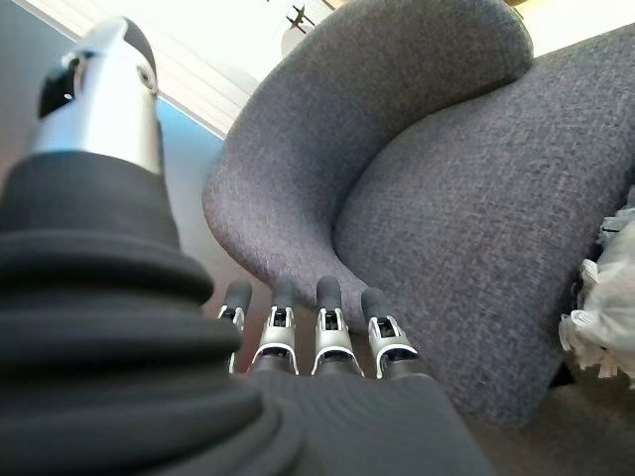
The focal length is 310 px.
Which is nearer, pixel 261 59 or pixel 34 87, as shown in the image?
pixel 34 87

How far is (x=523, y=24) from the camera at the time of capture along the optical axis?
1.773 feet

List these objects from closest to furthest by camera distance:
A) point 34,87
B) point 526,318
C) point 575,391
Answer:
point 526,318, point 575,391, point 34,87

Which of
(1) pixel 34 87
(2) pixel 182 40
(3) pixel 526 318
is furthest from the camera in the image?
(2) pixel 182 40

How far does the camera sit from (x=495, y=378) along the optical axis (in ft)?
1.141

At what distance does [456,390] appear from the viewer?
0.370 m

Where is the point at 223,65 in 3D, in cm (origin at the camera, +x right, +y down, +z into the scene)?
(-36.7, -80.4, 160.6)

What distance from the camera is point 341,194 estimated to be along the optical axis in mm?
852

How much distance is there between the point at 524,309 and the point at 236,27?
1.719m

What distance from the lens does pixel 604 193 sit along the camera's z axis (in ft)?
1.219

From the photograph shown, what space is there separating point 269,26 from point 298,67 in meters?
1.008

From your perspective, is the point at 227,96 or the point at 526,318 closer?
the point at 526,318

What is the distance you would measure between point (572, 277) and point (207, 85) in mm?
1649

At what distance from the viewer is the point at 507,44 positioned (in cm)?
55.7

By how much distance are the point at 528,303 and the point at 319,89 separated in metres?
0.665

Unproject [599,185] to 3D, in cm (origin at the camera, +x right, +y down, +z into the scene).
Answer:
(36.2, -4.3, 37.2)

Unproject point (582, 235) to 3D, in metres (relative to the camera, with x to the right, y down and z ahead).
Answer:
(0.334, 0.016, 0.364)

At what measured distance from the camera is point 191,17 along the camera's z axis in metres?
1.519

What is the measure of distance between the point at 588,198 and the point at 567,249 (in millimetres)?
68

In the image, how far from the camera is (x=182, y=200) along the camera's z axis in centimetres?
85.2

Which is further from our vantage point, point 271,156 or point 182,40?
point 182,40

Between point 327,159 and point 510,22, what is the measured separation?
0.453 metres

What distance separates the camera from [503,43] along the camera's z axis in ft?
1.834
